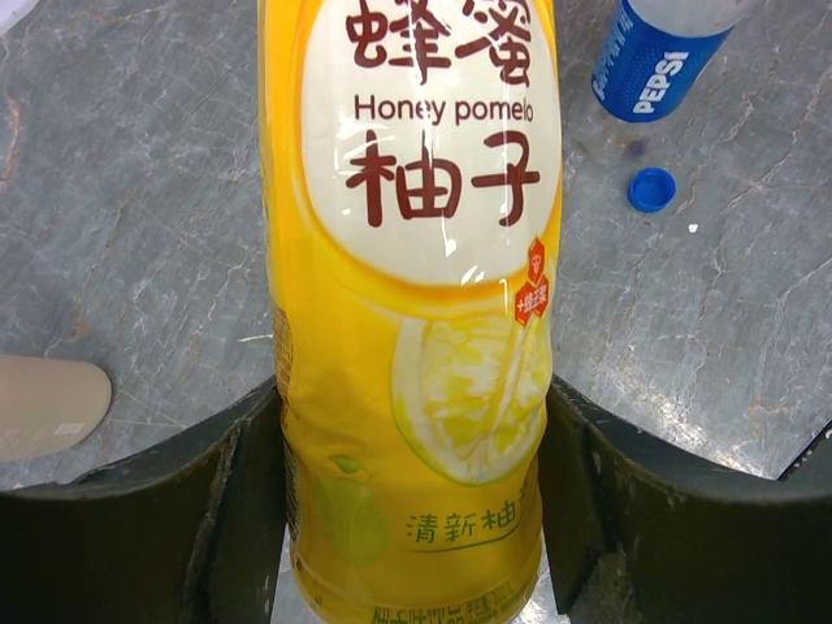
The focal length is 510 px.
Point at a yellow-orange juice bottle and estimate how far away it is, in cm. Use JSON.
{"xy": [411, 111], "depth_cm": 7.8}
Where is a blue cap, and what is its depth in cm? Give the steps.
Position in the image: (651, 191)
Edges: (628, 190), (675, 190)
Size in pixels = 675 - 628 = 47 px
Real size: about 3.2 cm
Depth = focal length * real size / size in pixels = 510 * 3.2 / 47 = 34.7 cm
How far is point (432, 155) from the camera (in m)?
0.079
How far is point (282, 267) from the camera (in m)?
0.093
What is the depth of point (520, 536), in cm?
9.1
